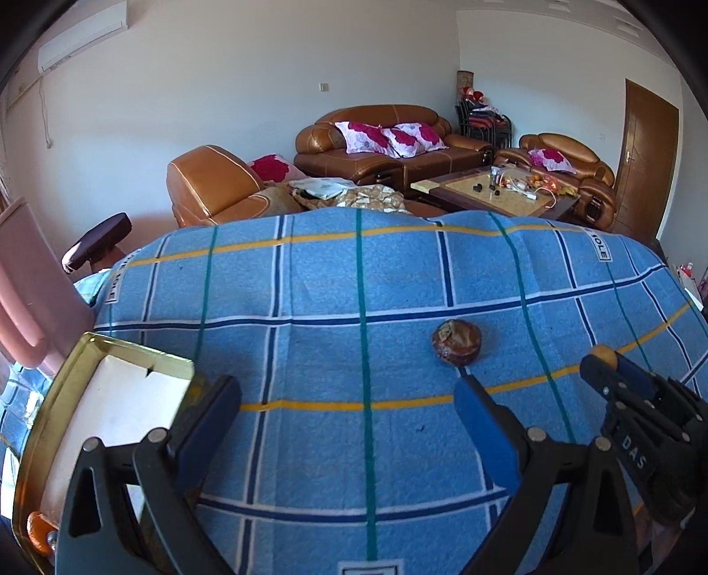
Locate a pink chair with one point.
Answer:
(27, 288)

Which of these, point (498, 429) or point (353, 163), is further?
point (353, 163)

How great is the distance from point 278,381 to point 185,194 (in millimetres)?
1238

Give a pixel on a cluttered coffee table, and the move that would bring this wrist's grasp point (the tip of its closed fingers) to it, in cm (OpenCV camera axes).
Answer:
[501,190], offset (92.5, -70.3, 119.6)

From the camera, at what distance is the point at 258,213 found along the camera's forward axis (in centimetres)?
92.3

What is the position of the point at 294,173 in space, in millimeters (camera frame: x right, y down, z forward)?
(-351, -884, 1677)

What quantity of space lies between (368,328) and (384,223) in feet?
0.33

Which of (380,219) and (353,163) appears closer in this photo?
(380,219)

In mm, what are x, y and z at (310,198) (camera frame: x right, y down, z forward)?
(-167, -491, 1201)

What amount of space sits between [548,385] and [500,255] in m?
0.13

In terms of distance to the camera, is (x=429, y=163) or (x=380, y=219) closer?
(x=380, y=219)

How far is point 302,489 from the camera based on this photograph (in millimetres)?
138

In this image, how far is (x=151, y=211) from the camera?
1.74 m

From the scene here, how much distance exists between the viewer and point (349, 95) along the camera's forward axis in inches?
86.36

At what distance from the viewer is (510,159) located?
2349 millimetres

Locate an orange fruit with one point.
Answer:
(38, 530)

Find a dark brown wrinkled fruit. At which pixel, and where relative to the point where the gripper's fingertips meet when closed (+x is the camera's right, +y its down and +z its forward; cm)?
(457, 342), offset (8.6, -0.5, 6.3)

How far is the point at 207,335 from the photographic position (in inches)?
9.18

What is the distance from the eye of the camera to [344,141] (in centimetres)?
200.9

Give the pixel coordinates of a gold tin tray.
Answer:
(67, 388)

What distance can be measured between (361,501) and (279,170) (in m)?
1.87

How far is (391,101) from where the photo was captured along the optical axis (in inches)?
97.78
